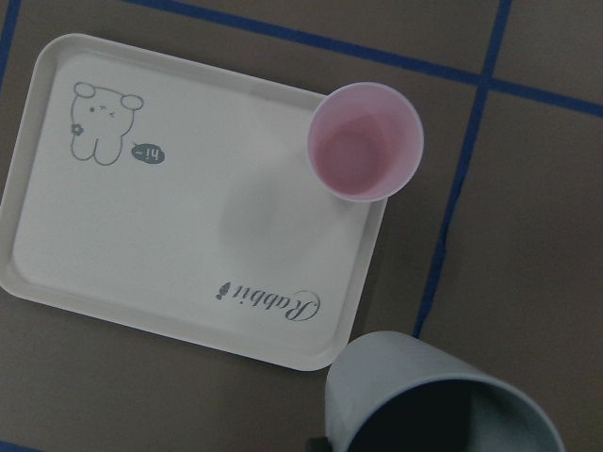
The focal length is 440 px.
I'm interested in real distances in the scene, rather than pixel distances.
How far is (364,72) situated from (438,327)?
23.5 cm

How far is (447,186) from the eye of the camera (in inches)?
15.24

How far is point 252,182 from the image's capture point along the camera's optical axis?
0.380 m

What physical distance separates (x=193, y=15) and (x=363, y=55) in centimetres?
15.2

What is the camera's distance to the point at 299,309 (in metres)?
0.382

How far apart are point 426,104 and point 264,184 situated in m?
0.159

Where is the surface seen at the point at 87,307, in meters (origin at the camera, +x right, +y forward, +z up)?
(-0.186, 0.379, -0.068)

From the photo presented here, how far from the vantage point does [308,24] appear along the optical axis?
15.09 inches

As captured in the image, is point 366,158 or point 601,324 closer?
point 366,158

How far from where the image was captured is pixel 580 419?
0.392 meters

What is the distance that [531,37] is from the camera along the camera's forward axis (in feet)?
1.272

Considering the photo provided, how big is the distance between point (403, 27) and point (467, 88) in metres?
0.078

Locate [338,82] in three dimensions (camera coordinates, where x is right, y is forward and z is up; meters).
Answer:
(0.032, 0.384, 0.128)

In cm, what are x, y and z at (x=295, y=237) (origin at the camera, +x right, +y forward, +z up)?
(-0.6, 38.1, -0.8)

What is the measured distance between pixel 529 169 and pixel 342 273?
7.48 inches

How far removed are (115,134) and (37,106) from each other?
0.232 feet

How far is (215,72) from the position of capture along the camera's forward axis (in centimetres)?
37.9

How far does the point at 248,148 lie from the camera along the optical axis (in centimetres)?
37.9

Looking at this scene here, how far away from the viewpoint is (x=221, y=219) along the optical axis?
1.247ft
